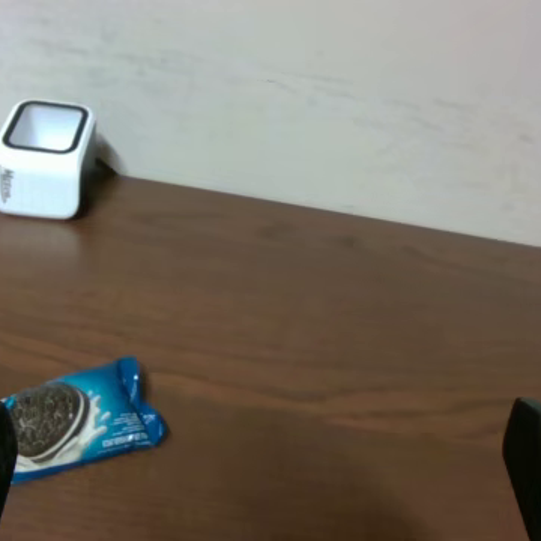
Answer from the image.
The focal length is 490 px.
Query: Work out how far left or right the blue packet at (x=84, y=420) is from the claw.
Result: left: 3.5 inches
Query: How far must the jaws travel forward to reach the level of the blue packet at (x=84, y=420)?
Result: 5.0 inches
